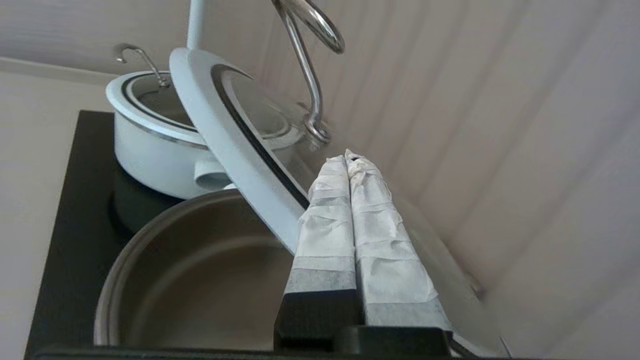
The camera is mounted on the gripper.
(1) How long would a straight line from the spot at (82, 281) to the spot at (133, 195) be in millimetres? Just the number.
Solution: 173
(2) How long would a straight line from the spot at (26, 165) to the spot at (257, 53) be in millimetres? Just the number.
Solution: 651
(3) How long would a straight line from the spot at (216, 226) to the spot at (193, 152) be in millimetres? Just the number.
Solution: 146
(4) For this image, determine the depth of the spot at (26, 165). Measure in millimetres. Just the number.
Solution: 490
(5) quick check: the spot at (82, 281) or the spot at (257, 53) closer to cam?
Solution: spot at (82, 281)
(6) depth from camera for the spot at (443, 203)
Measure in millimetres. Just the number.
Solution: 442
